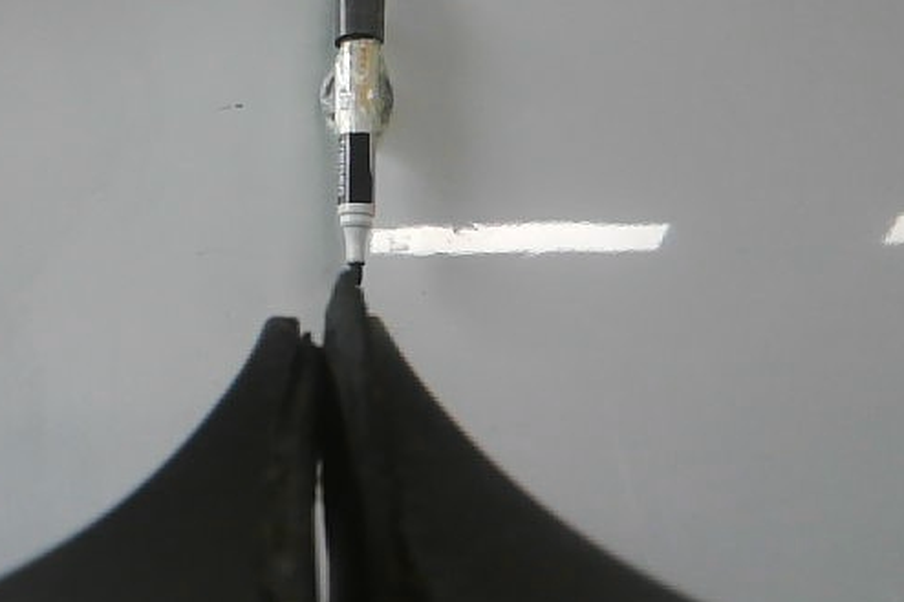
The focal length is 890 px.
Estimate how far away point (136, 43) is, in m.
0.378
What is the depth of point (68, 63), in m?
0.377
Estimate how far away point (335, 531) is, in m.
0.102
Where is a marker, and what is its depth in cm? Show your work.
Position in the image: (355, 92)
Endpoints: (326, 113), (388, 113)
Span in pixels = 388 - 326 = 62 px
Actual span ~ 2.5 cm
Depth = focal length * actual span / span in pixels = 890 * 2.5 / 62 = 35.9 cm
